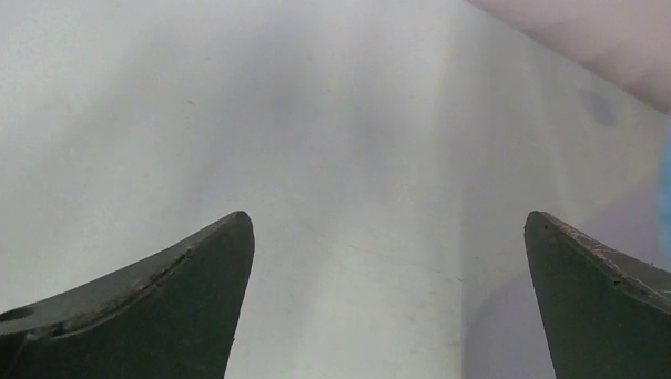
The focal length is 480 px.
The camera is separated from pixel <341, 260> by 32.9cm.
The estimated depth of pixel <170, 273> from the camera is 10.1cm.
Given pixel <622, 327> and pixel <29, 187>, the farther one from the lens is pixel <29, 187>.
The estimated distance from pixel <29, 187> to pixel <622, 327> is 30.4cm.
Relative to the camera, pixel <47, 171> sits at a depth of 29.5cm.
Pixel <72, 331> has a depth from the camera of 7.2cm.
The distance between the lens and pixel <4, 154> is 29.2cm.
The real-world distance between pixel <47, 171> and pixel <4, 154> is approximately 2.3cm.
